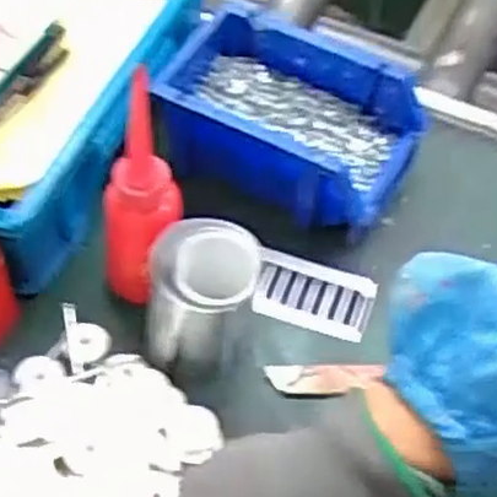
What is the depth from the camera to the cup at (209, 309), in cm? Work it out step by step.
Edge pixels: (202, 218), (202, 378)
True size across the line of sight ≈ 9.2 cm
Size in the image = 378 - 218 = 160 px
Focal length ≈ 830 px
Distance from the camera = focal length * true size / size in the image = 830 * 9.2 / 160 = 47.7 cm
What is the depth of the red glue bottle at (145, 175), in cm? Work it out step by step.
Edge pixels: (143, 68), (142, 304)
True size across the line of sight ≈ 13.2 cm
Size in the image = sqrt((143 - 142)^2 + (304 - 68)^2) = 236 px
Distance from the camera = focal length * true size / size in the image = 830 * 13.2 / 236 = 46.4 cm
